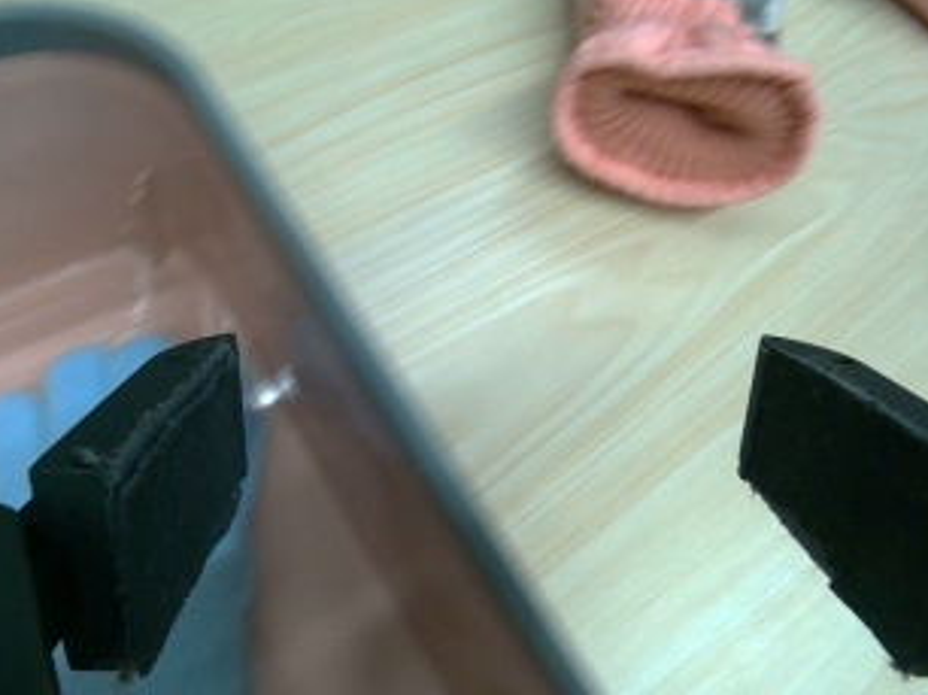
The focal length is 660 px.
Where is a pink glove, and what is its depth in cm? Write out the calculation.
Location: (683, 107)
Opposite edges: (570, 62), (814, 121)
Span in the image = sqrt((814 - 570)^2 + (121 - 62)^2) = 251 px
Real span ≈ 8.8 cm
Depth = focal length * real span / span in the image = 660 * 8.8 / 251 = 23.1 cm
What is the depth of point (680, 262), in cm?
25.3
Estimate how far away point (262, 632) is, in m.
0.180
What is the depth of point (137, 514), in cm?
6.6
